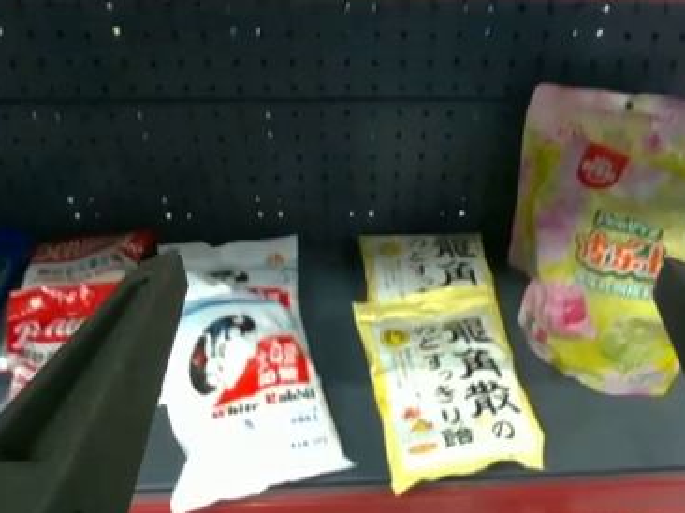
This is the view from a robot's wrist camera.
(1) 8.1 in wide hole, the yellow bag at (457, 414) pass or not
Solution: Yes.
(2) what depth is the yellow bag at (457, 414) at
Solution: 46.6 cm.
